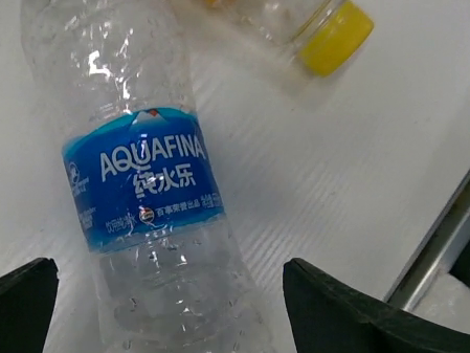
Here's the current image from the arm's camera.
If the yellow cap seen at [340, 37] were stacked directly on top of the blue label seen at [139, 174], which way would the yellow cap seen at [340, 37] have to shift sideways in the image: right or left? left
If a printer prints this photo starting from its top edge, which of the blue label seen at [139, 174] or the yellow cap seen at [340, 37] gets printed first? the yellow cap
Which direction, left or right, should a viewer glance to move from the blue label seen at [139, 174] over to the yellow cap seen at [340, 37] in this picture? right
